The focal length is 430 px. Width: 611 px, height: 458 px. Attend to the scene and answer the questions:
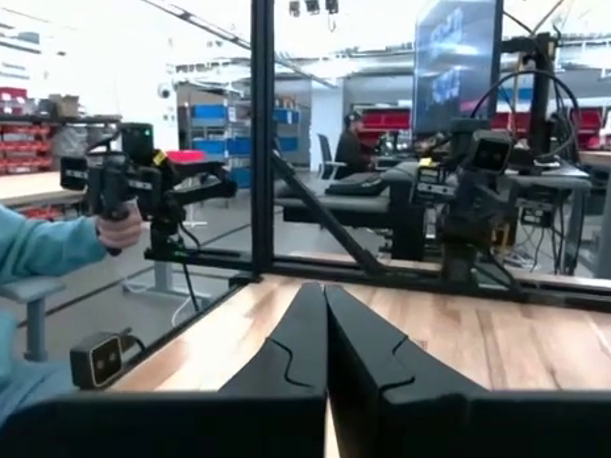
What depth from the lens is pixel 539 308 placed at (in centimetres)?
64.6

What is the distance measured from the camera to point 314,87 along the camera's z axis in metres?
4.43

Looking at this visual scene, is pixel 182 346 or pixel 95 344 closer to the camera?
pixel 95 344

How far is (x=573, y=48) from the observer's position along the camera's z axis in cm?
396.9

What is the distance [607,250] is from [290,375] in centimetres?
278.1

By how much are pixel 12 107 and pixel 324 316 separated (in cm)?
441.1

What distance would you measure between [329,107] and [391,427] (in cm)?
451.9

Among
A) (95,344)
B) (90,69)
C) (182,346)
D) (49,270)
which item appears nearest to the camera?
(95,344)

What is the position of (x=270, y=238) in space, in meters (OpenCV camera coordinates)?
(-0.068, 0.019, 0.813)

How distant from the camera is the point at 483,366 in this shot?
1.575 feet

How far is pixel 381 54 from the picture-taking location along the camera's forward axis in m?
4.24

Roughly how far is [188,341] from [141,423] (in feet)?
1.73

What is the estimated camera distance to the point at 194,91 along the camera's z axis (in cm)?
447.4

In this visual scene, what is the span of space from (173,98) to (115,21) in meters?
0.93

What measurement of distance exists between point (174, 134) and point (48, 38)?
1510 mm

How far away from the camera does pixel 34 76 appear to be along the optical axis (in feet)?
13.18

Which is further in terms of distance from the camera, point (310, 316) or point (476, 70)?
point (476, 70)

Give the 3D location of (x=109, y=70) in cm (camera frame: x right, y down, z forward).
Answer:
(-204.7, -165.9, 434.6)

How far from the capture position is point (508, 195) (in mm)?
541

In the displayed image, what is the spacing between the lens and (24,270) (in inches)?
26.12

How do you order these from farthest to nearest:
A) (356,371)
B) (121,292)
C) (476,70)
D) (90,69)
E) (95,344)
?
(90,69), (121,292), (476,70), (95,344), (356,371)

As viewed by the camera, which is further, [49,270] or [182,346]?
[49,270]

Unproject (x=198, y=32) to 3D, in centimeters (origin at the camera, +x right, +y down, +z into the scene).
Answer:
(-119.4, -218.1, 466.4)
